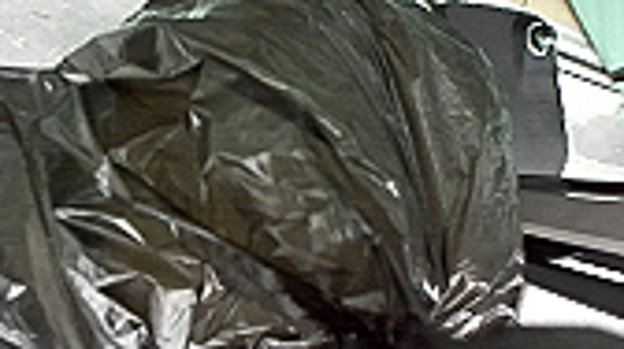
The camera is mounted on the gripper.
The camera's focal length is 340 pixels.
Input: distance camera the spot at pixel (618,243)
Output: 18.7 centimeters
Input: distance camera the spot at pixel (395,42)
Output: 15.1 centimeters
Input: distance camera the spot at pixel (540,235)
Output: 22.9 centimeters
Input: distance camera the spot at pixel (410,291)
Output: 12.3 centimeters
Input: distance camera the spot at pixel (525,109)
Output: 55.6 centimeters
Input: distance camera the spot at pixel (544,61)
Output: 57.8 centimeters
